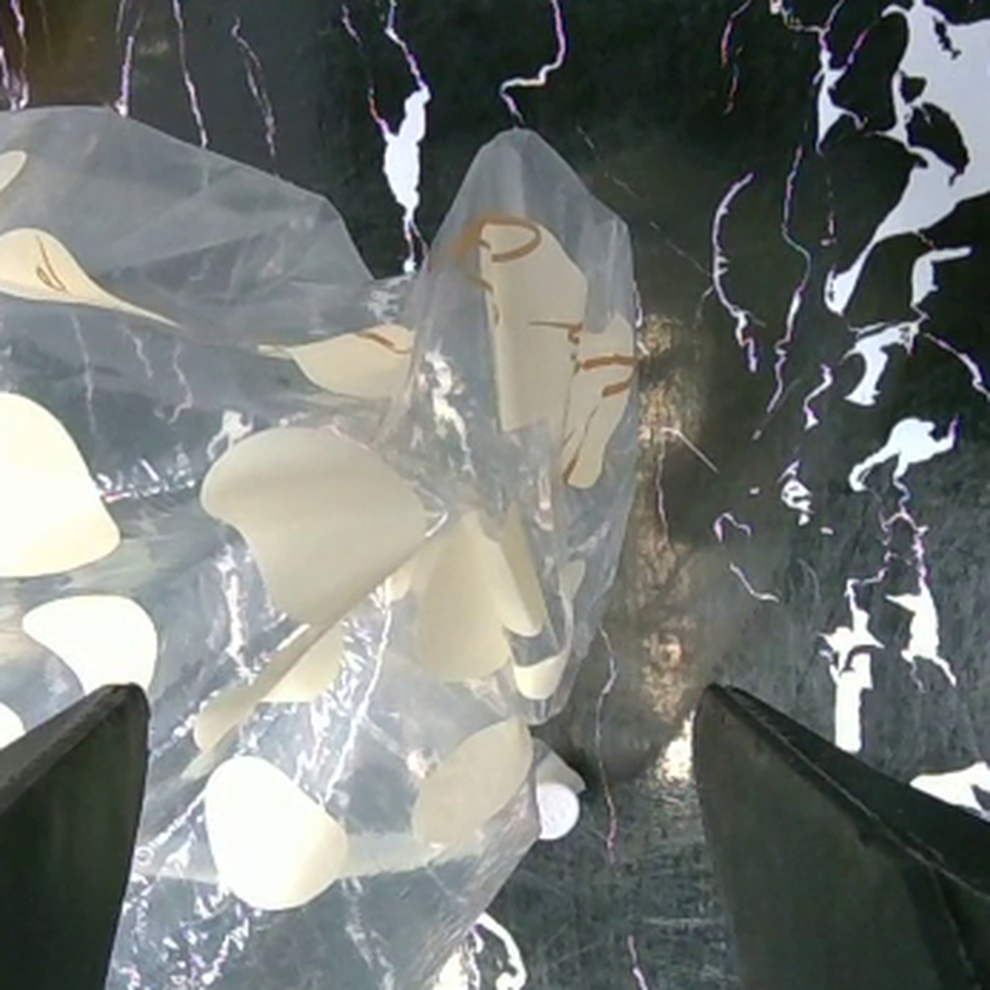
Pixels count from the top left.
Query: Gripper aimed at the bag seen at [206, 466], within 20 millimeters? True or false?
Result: false
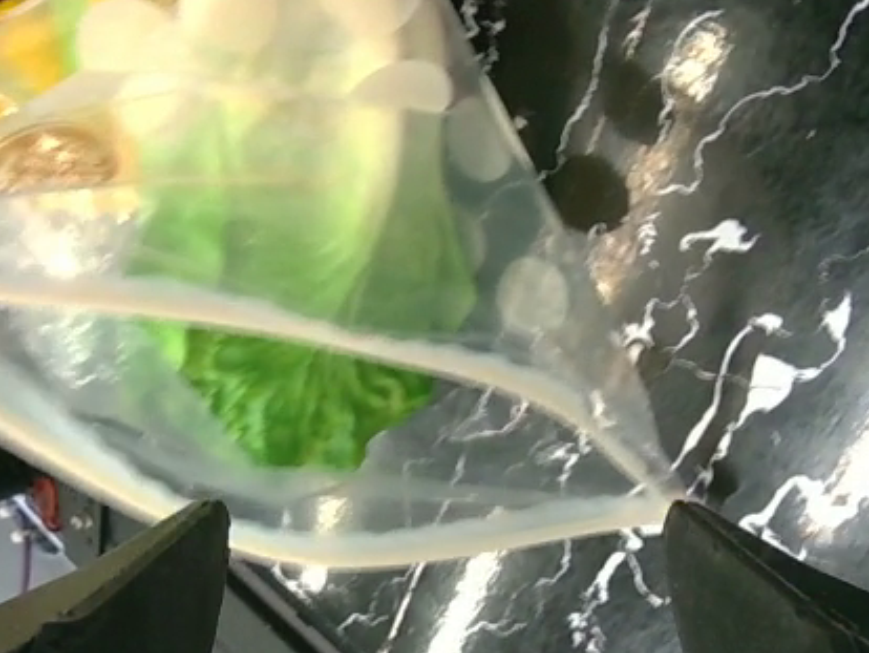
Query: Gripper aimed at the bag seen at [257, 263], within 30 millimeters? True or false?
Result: false
